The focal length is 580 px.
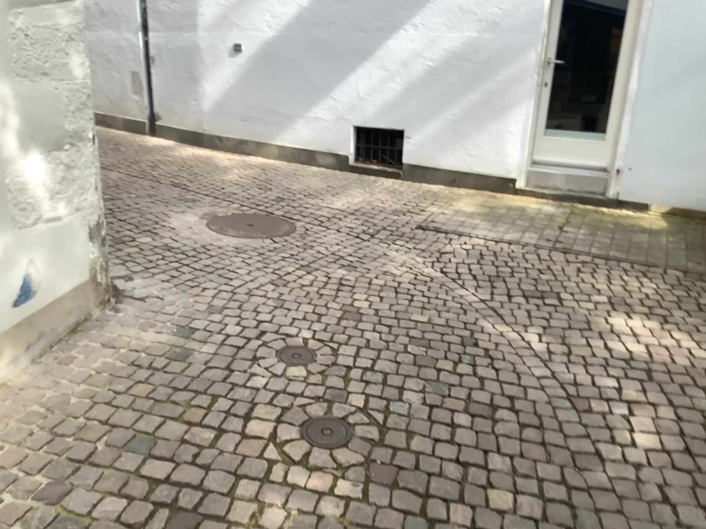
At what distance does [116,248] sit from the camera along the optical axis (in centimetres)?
402

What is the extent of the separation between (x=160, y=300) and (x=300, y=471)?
1.62m

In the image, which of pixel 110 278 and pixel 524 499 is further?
pixel 110 278

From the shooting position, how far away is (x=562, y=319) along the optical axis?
3.44 m

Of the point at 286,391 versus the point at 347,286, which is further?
the point at 347,286

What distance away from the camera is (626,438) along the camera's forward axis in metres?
2.38

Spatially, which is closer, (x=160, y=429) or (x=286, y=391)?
(x=160, y=429)

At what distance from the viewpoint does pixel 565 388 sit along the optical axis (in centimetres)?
272

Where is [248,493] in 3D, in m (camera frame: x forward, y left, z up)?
(1.94, 0.33, -0.76)

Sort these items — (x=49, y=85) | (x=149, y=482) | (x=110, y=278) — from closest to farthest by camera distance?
(x=149, y=482) < (x=49, y=85) < (x=110, y=278)

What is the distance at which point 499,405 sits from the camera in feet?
8.39

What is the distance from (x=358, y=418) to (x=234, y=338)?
2.87ft

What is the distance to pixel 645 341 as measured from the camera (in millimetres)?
3195

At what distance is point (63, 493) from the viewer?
188cm

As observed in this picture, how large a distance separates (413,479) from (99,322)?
182 centimetres

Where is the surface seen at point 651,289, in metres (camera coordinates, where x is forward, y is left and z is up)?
(3.89, -2.02, -0.16)

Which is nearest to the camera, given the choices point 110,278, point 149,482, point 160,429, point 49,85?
point 149,482

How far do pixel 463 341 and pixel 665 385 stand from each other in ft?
3.17

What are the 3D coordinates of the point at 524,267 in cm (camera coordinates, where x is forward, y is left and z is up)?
(424, -128, -2)

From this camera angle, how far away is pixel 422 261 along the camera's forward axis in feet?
14.1

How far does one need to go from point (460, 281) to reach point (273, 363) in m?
1.70

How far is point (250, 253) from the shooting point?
165 inches

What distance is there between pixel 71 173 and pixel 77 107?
303 mm
